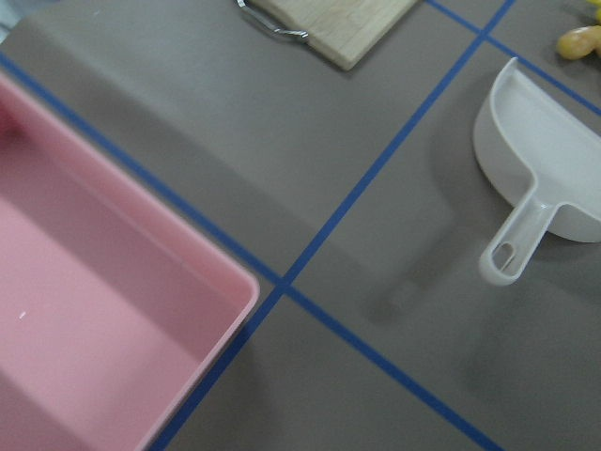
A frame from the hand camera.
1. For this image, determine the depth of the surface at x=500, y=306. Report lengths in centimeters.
42.4 cm
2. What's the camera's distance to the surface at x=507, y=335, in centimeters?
41.5 cm
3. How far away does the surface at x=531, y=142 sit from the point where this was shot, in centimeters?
49.5 cm
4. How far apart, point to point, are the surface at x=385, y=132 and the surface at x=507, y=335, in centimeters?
24.0 cm
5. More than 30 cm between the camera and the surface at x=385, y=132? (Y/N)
Y
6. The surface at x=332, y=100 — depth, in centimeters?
48.7 cm
